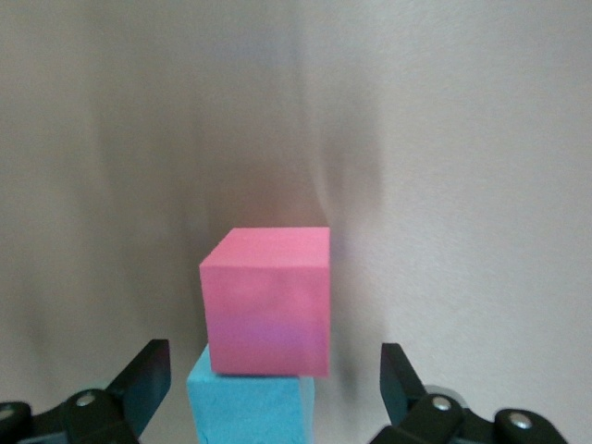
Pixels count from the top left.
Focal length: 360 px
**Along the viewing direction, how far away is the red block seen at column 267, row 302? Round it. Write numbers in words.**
Sixteen centimetres.

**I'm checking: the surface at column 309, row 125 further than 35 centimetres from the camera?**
Nope.

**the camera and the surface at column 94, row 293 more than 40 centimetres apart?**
Nope.

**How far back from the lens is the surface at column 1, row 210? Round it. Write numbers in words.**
Twenty-three centimetres.

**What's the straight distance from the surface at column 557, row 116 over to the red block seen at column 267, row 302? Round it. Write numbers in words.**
Seventeen centimetres.

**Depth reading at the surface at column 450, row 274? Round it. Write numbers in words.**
Twenty-one centimetres.

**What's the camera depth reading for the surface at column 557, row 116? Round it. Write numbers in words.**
Eighteen centimetres.

